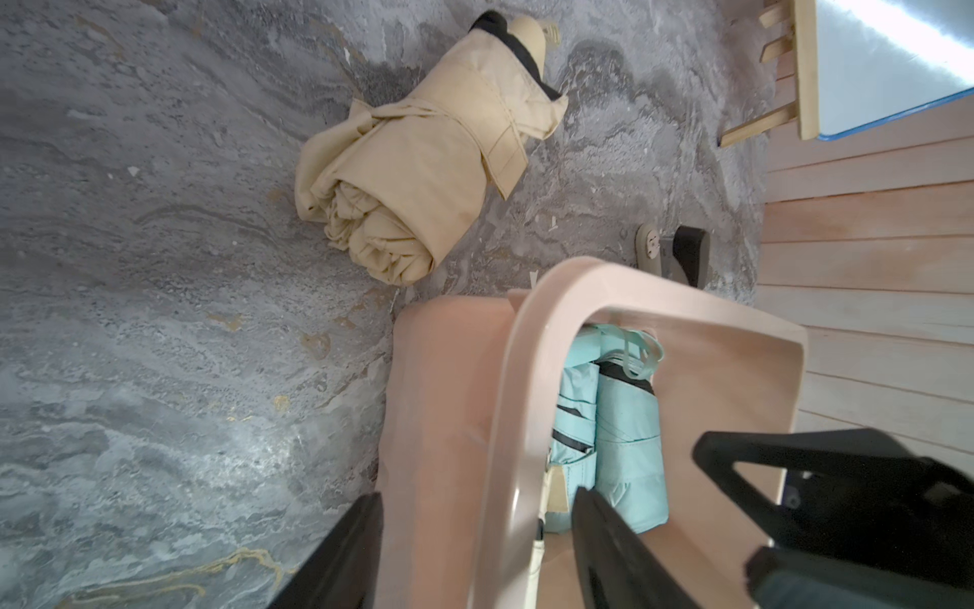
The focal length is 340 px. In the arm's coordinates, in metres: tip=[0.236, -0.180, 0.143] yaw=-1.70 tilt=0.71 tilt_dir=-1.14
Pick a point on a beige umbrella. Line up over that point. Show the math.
Beige umbrella: pixel (393, 174)
Going straight down, the gripper lands at: (479, 504)
Error right in the picture ~ 0.007 m, ignoring height (the point only appears left of the landing spot because of the viewpoint)
Error up in the picture ~ 0.099 m
Picture right, in the arm's axes = (cos(yaw), sin(yaw)) = (cos(-1.70), sin(-1.70)) = (-0.129, -0.992)
Picture up, in the arm's axes = (-sin(yaw), cos(yaw)) = (0.992, -0.129)
Move = error right * picture right + error up * picture up = 0.007 * (-0.129, -0.992) + 0.099 * (0.992, -0.129) = (0.097, -0.020) m
New position = tip + move = (0.236, -0.180) + (0.097, -0.020) = (0.333, -0.200) m
Length of the move = sqrt(0.097**2 + (-0.020)**2) = 0.099 m
Lined up before moving (within 0.02 m)? 0.099 >= 0.02, so no
